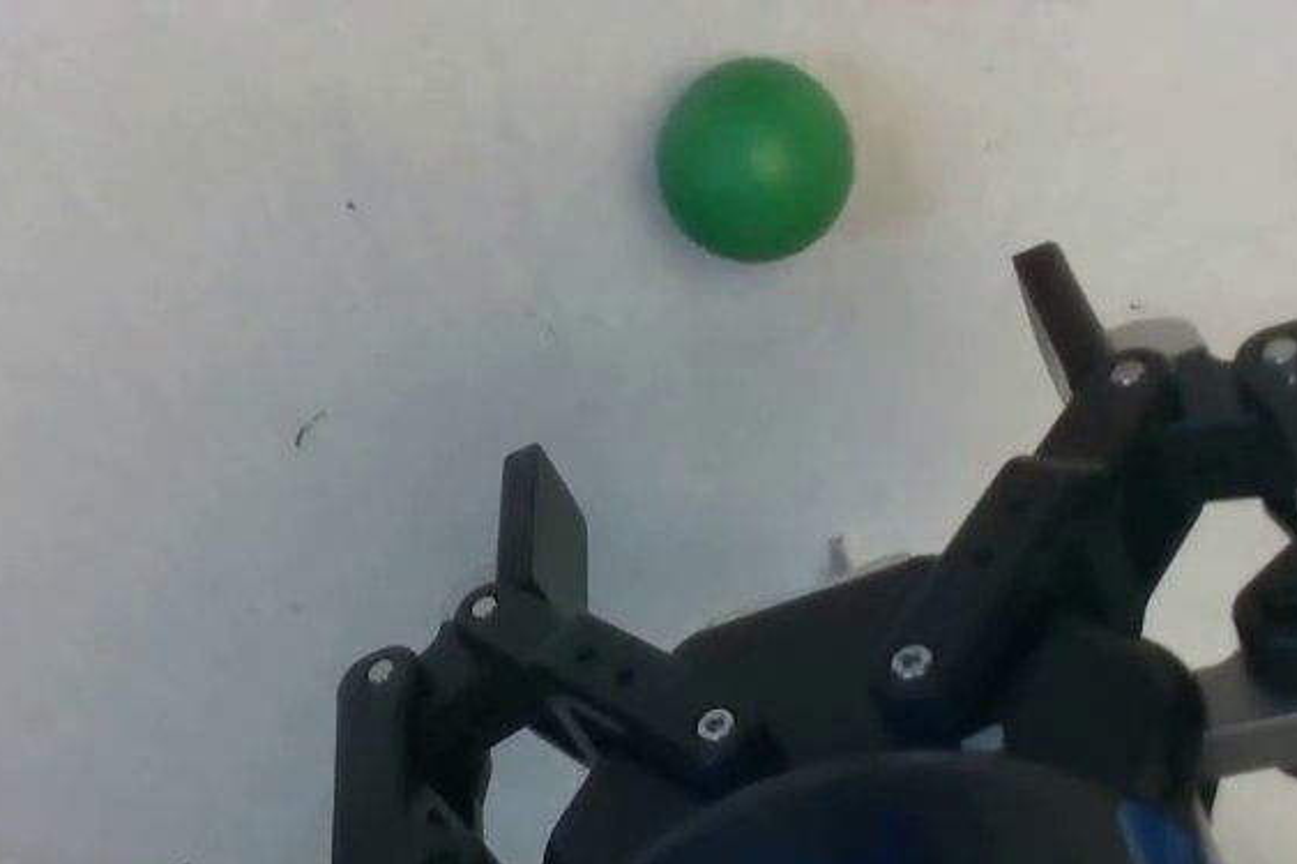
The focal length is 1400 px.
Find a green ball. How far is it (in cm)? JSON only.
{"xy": [756, 155], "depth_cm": 30.0}
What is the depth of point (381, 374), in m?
0.384
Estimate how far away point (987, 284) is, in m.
0.352
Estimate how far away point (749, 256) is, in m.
0.317
